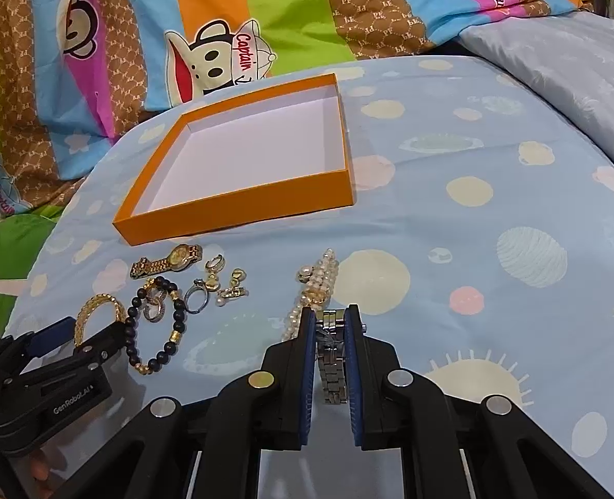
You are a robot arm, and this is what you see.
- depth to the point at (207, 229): 0.25 m.
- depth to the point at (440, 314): 0.16 m.
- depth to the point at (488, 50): 0.34 m.
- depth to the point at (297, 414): 0.07 m.
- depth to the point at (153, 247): 0.26 m.
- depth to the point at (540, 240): 0.17 m.
